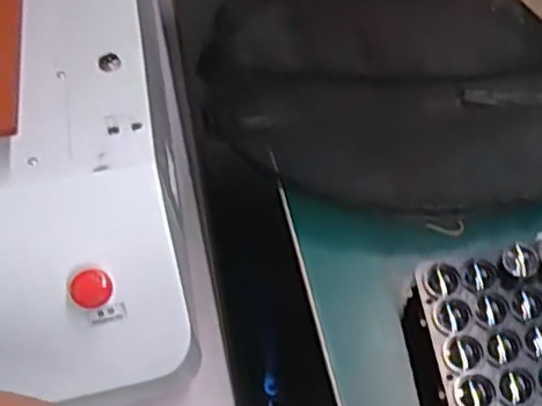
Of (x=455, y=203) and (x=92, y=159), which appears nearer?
(x=455, y=203)

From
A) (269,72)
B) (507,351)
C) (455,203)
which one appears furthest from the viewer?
(269,72)

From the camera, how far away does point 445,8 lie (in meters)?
0.527

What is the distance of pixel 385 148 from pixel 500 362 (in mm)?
168

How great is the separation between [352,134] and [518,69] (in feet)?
0.448

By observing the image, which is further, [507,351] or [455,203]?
[455,203]

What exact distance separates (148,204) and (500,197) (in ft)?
0.859

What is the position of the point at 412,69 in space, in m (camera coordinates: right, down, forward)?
(0.106, -0.100, 0.500)

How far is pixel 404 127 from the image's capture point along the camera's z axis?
47.7 cm

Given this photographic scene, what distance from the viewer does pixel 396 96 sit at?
49.3cm

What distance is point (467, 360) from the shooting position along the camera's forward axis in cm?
38.0

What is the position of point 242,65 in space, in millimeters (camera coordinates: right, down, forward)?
(-20, -104, 523)

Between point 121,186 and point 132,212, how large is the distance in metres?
0.021

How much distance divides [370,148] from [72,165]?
0.744 feet

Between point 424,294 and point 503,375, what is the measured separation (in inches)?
2.55

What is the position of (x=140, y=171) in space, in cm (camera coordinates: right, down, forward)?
(-9.6, -2.4, 53.4)

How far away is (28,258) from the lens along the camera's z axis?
535 millimetres

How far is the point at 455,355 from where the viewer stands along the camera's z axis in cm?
38.1

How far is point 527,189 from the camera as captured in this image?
1.531 ft

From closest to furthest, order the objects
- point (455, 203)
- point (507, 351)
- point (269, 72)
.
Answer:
point (507, 351), point (455, 203), point (269, 72)

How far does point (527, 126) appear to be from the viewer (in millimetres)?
472

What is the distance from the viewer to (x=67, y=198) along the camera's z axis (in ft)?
1.746

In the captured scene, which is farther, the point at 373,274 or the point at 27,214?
the point at 27,214
